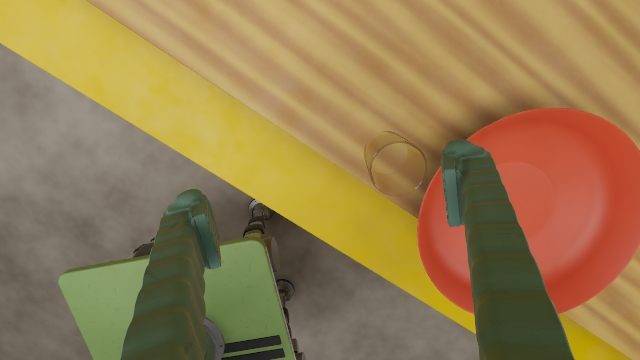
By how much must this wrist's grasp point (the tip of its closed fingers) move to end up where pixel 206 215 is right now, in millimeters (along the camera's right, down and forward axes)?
(-64, 9, -37)

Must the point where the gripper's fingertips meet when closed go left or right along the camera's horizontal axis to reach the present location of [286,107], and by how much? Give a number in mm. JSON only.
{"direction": "left", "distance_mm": 44}

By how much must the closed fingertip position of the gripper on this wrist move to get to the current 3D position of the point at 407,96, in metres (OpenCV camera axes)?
(0.099, -0.108, 0.206)

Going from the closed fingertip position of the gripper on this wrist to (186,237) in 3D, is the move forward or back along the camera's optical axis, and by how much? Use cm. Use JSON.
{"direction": "back", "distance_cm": 5.6}

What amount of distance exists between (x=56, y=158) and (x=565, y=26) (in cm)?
154.2

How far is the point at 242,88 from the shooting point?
17.16 inches

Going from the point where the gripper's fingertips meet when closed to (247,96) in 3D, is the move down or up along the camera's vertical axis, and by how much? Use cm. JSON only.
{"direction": "up", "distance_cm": 10.8}

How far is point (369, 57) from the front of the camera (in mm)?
426

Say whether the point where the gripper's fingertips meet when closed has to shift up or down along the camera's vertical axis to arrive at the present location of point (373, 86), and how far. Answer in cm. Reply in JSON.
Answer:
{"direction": "up", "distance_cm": 11.9}

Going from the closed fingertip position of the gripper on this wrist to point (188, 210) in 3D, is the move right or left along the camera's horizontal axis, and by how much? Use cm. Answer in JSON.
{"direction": "left", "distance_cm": 7.8}

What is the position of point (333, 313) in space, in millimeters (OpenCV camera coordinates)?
(56, 555, 1544)

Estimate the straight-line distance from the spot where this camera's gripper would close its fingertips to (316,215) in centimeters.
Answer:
31.8

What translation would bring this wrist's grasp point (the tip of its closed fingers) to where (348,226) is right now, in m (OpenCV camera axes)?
(0.038, 0.060, 0.321)

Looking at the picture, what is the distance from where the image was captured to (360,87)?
17.16 inches

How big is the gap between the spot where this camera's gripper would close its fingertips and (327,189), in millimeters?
303

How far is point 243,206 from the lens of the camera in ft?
4.598

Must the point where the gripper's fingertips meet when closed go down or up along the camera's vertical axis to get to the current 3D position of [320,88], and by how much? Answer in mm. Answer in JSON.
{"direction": "up", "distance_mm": 117}

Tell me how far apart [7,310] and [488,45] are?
6.499 feet

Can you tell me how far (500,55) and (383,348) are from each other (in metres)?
1.459

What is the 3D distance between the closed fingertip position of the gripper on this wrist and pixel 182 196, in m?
0.086
